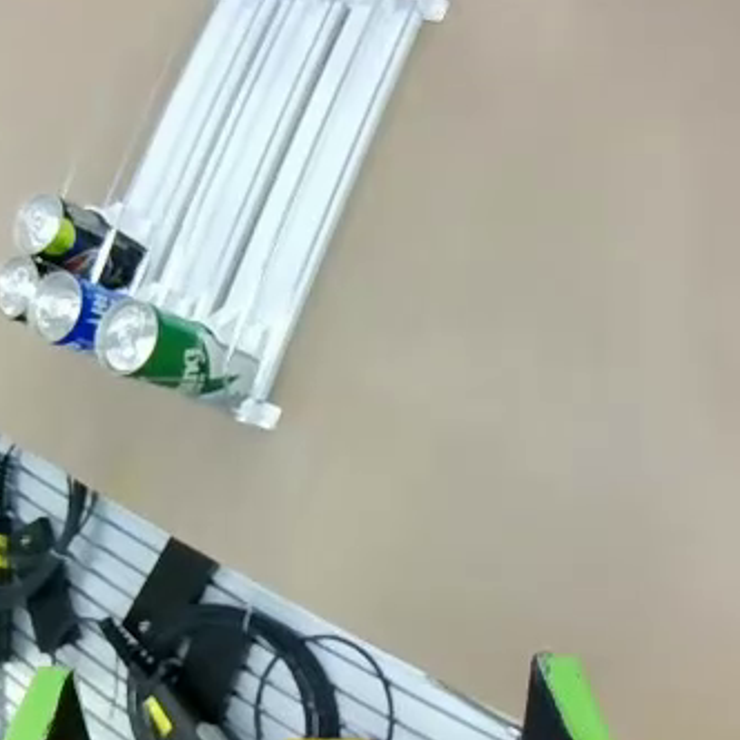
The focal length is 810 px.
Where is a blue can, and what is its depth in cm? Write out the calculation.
Location: (67, 308)
Opposite edges: (53, 341), (84, 279)
Size in the image = sqrt((84 - 53)^2 + (341 - 279)^2) = 69 px
True size ≈ 4.8 cm
Depth = focal length * true size / size in the image = 810 * 4.8 / 69 = 56.3 cm
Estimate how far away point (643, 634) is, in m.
0.49
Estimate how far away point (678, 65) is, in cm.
51.4
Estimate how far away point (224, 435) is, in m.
0.64
